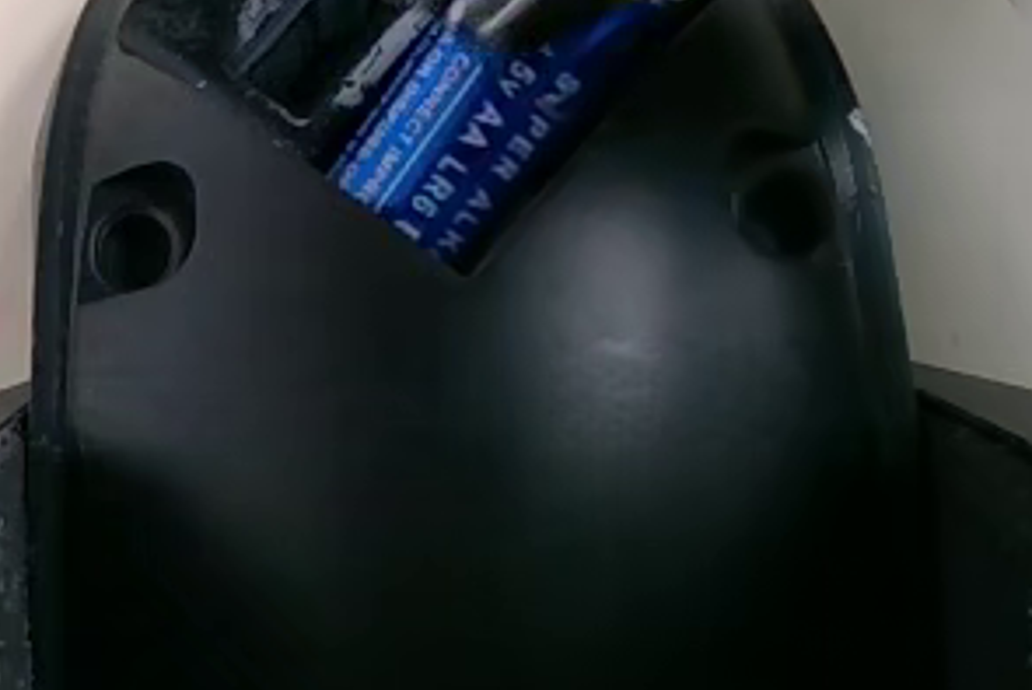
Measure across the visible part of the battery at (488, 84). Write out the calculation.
Actual span ≈ 1.0 cm
Opposite edges: (432, 38), (562, 145)
Apparent span = √((562 - 432)² + (145 - 38)²) = 168 px
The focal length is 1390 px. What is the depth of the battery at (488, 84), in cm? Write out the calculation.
Distance from the camera = focal length · actual span / apparent span = 1390 · 1.0 / 168 = 8.3 cm
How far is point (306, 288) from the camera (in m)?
0.08
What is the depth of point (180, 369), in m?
0.08
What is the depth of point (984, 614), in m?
0.08
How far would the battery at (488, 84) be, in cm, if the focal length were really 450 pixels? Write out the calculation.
Distance from the camera = focal length · actual span / apparent span = 450 · 1.0 / 168 = 2.7 cm
